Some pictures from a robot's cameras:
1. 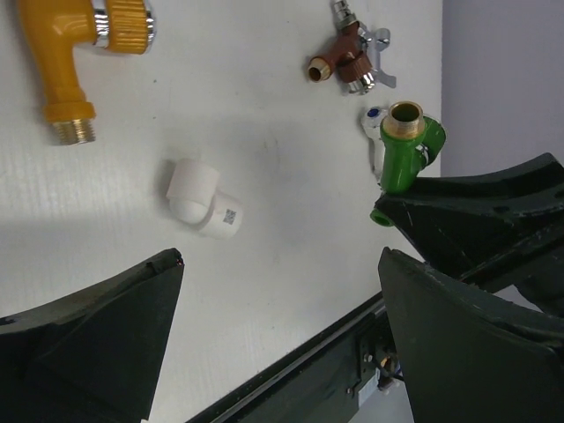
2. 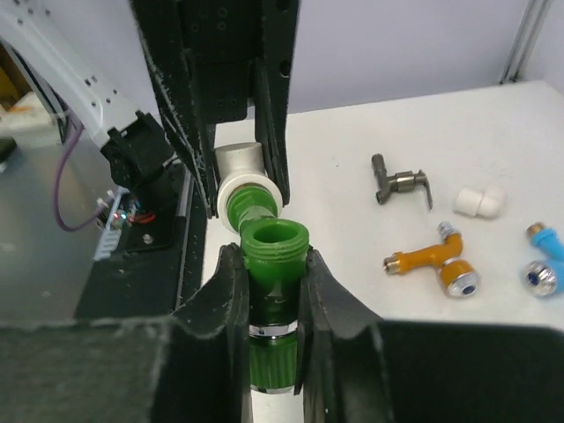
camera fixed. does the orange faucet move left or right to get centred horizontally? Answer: left
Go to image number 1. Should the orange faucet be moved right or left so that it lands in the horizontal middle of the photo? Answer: right
